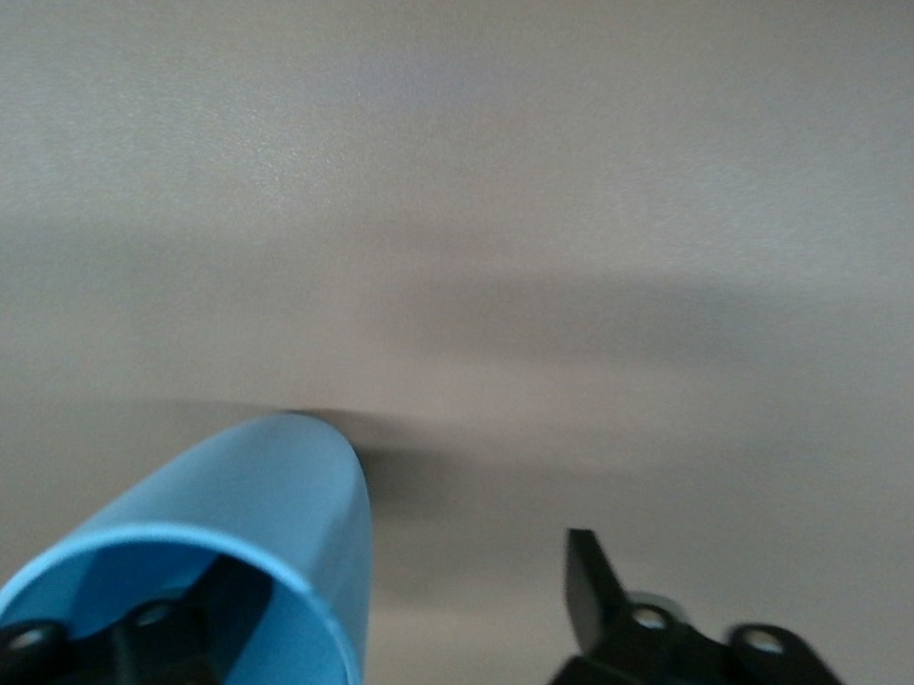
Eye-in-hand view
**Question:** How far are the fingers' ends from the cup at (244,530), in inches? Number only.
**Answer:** 2.6

